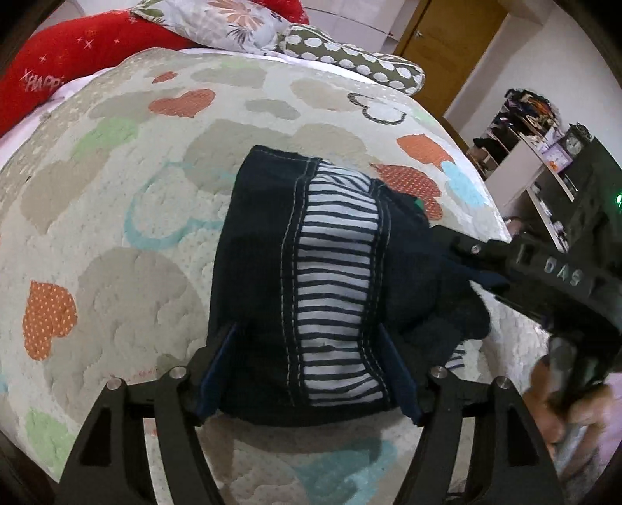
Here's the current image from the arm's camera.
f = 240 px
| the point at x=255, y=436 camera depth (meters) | 0.09 |
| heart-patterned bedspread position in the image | x=116, y=194 |
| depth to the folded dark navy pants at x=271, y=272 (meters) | 0.10 |
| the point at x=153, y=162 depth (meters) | 0.16 |
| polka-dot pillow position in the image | x=350, y=58 |
